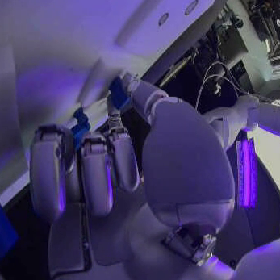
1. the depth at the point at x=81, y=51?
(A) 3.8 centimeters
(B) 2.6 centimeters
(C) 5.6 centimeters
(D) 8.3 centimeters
C
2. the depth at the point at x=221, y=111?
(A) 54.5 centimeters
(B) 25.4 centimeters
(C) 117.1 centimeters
B
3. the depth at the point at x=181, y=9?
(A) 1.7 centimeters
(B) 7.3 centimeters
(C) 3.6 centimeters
B
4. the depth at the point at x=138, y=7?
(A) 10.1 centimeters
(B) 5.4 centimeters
B
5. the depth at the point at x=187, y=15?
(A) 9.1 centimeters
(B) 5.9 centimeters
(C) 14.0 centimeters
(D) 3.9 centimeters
A
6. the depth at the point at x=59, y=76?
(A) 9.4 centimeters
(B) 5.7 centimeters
B
